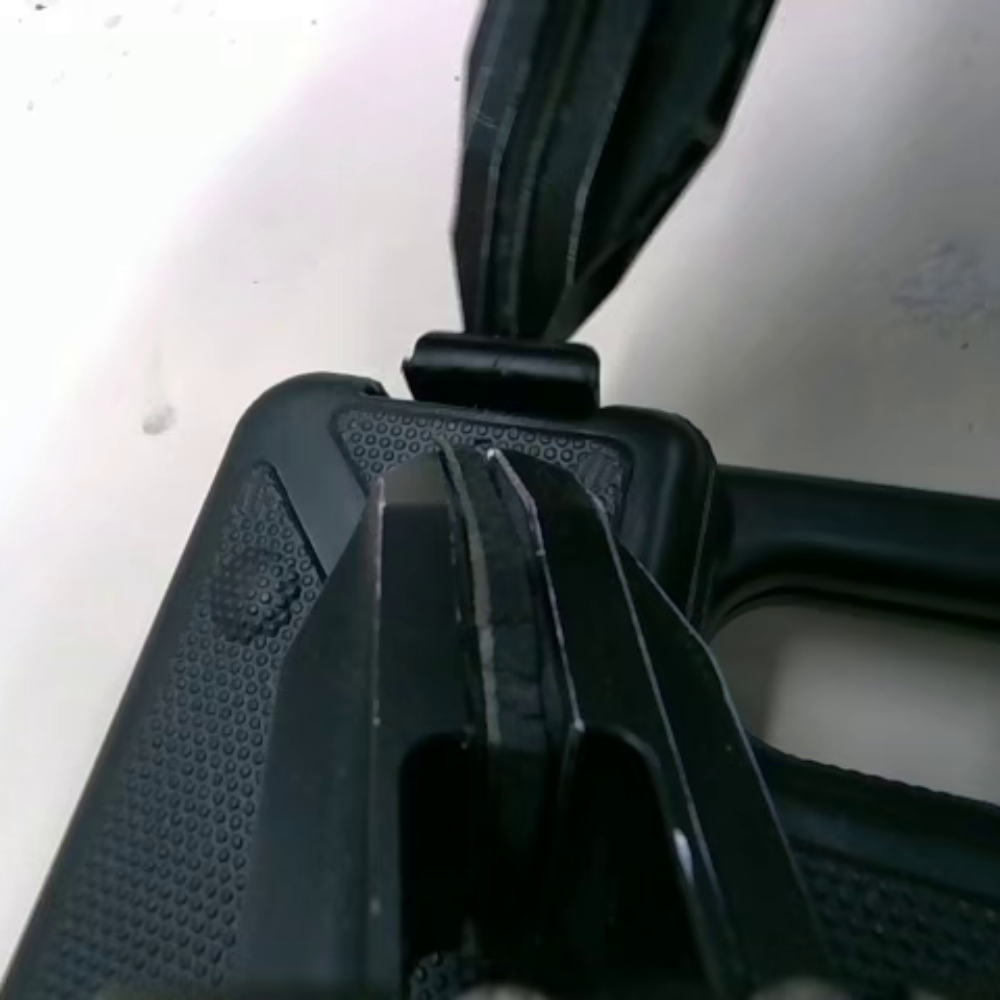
Check the length of the latch.
a: 0.027m
b: 0.053m
a
Say the depth of the latch.
a: 0.036m
b: 0.021m
c: 0.108m
d: 0.062m
c
